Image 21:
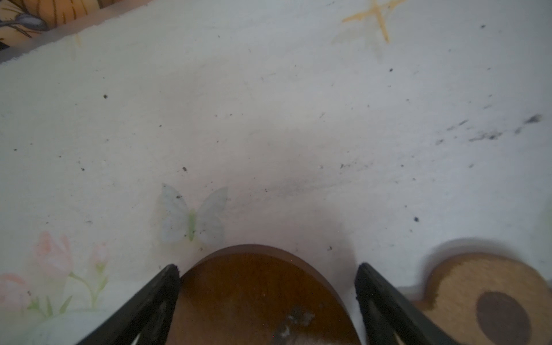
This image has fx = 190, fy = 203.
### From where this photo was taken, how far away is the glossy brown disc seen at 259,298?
About 9.2 centimeters.

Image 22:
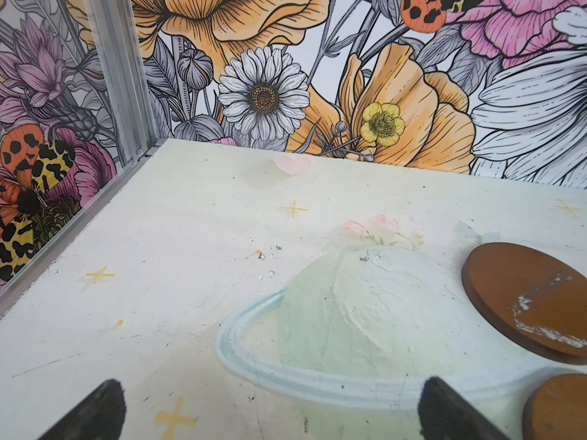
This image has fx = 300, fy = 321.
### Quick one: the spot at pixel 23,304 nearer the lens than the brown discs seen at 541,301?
Yes

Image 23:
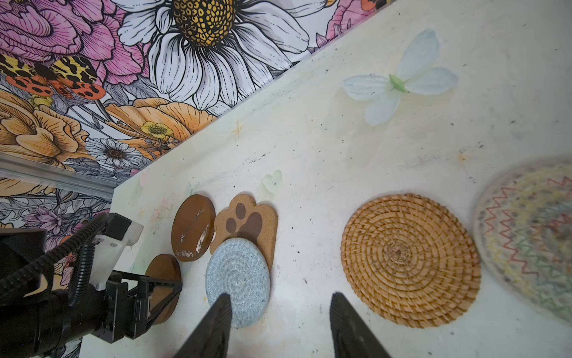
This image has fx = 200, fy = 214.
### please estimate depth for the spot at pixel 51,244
53.5 centimeters, roughly.

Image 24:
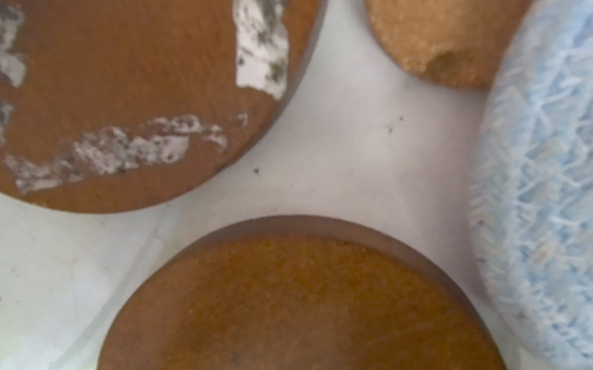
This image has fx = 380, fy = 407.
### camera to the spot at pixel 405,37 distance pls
Approximately 7.2 centimeters.

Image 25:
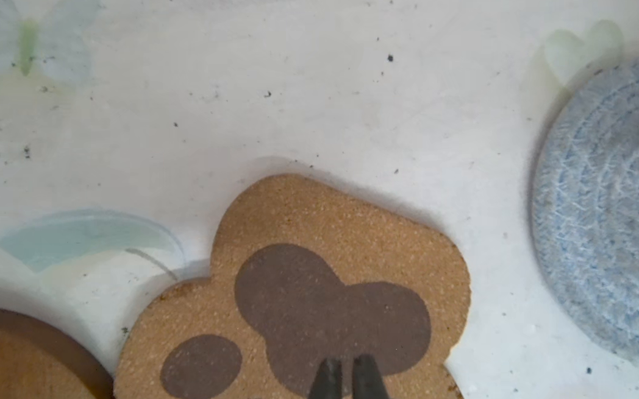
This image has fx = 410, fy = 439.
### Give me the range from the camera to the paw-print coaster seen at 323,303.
Roughly 14.3 centimeters.

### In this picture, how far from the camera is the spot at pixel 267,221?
It's roughly 13.9 centimeters from the lens.

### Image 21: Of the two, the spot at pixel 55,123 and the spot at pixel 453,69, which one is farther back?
That's the spot at pixel 55,123.

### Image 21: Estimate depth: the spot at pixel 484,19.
About 9.8 centimeters from the camera.

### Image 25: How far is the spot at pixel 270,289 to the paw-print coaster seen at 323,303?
About 1.8 centimeters apart.

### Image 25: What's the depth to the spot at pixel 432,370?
The depth is 14.7 centimeters.

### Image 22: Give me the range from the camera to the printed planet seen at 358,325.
Roughly 23.3 centimeters.

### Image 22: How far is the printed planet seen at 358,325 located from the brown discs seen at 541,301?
About 15.1 centimeters apart.

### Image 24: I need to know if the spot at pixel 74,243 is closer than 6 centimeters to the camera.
No

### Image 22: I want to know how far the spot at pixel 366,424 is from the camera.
I'd say 18.4 centimeters.

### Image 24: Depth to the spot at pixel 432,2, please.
Around 7.0 centimeters.

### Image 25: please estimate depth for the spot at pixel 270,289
About 14.1 centimeters from the camera.

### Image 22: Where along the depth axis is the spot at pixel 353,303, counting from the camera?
Close to 24.8 centimeters.

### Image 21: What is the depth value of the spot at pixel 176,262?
Roughly 11.1 centimeters from the viewpoint.

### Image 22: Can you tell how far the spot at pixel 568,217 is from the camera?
Its depth is about 37.3 centimeters.

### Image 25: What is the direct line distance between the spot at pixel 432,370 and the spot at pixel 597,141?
The distance is about 9.9 centimeters.

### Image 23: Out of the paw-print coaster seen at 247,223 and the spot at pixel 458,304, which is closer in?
Looks like the spot at pixel 458,304.

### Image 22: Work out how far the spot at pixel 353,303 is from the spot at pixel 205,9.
Estimated: 36.9 centimeters.

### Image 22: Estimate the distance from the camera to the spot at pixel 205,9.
Approximately 37.6 centimeters.

